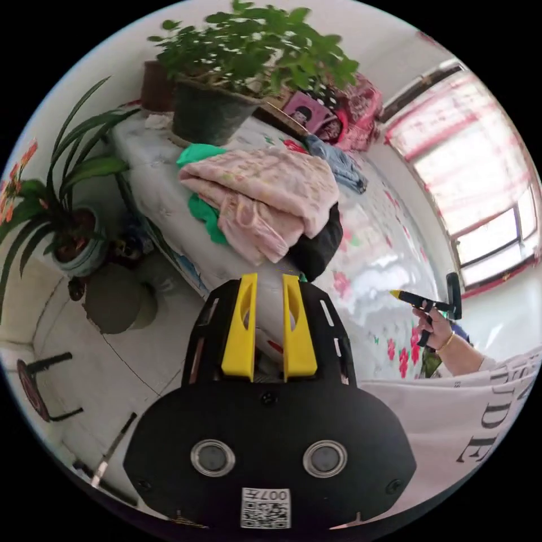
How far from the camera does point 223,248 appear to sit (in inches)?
10.66

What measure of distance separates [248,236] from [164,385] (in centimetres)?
108.7

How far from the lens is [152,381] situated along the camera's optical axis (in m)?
0.675

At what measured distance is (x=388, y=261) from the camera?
0.613 meters

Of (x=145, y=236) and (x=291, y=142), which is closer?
(x=291, y=142)

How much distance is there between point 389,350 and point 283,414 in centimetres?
58.9

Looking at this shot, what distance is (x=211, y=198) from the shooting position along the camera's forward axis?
0.750 feet

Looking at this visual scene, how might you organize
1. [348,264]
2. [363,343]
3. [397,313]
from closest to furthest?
[363,343], [348,264], [397,313]

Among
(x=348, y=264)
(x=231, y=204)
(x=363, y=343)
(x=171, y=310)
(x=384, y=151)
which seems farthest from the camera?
(x=384, y=151)

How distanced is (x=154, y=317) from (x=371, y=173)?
2057mm

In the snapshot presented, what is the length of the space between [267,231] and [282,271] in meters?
0.107

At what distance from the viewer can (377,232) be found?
2.134 feet

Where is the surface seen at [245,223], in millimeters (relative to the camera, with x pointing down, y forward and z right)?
(-73, 216, -38)

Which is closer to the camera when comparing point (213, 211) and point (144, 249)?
point (213, 211)

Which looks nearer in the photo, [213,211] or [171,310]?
[213,211]

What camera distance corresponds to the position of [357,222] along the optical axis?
1.824 ft

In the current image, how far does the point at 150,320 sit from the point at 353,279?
3.294ft

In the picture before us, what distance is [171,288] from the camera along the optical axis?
35.74 inches

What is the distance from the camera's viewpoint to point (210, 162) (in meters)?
0.233

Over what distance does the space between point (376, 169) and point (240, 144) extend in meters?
1.774

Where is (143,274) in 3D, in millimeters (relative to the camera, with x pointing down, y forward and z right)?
(-8, 822, -830)

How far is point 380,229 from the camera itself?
0.690 metres

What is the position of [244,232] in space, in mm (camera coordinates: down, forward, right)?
(-62, 223, -40)
